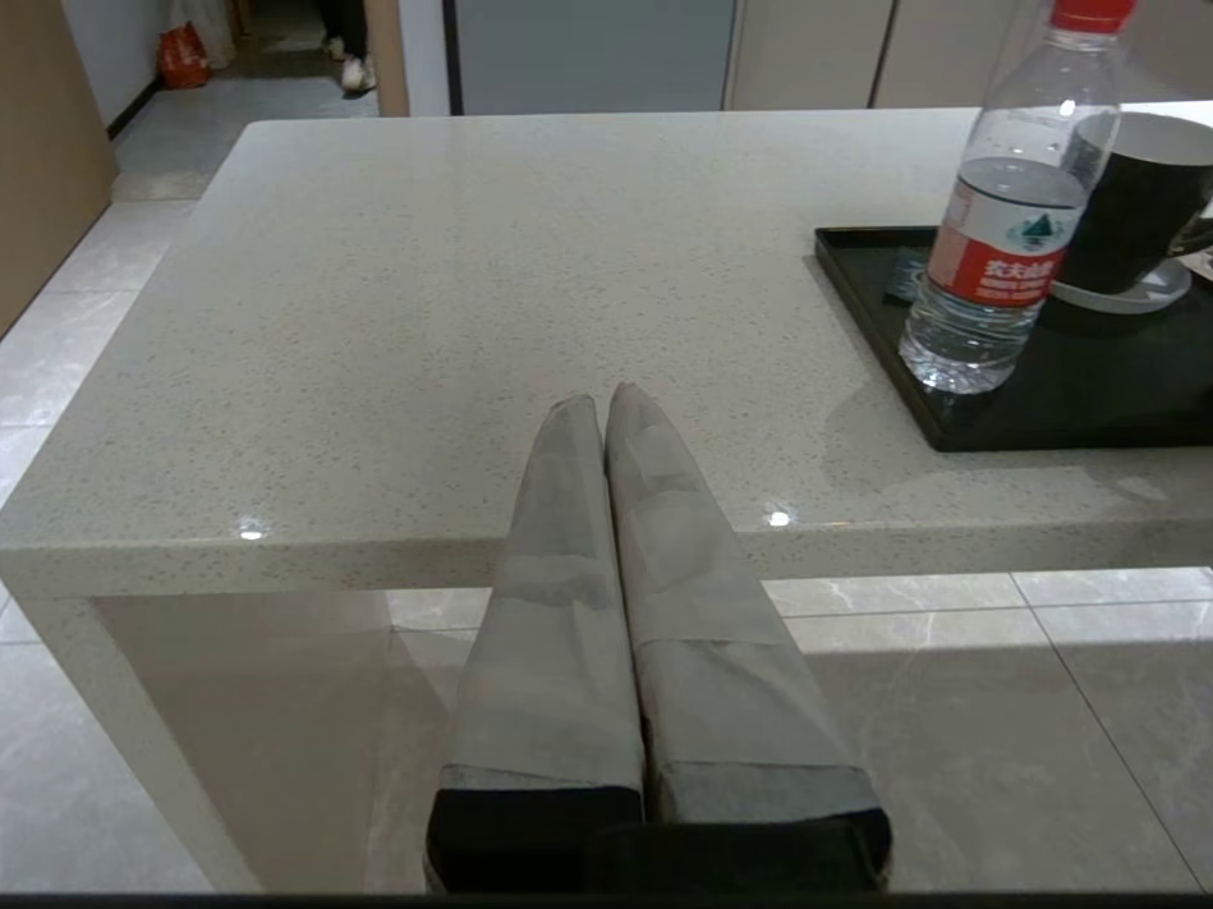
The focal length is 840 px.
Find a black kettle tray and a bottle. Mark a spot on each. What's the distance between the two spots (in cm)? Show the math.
Black kettle tray: at (1117, 385), depth ≈ 51.5 cm
Bottle: at (1050, 119), depth ≈ 40.7 cm
Gap in the image plane ≈ 16.2 cm
Depth gap = 51.5 − 40.7 = 10.8 cm
Total distance = √(gap in the image plane² + depth gap²) = √(16.2² + 10.8²) = 19.5 cm
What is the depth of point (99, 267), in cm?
265.0
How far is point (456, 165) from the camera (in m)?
0.790
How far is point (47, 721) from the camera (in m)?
1.387
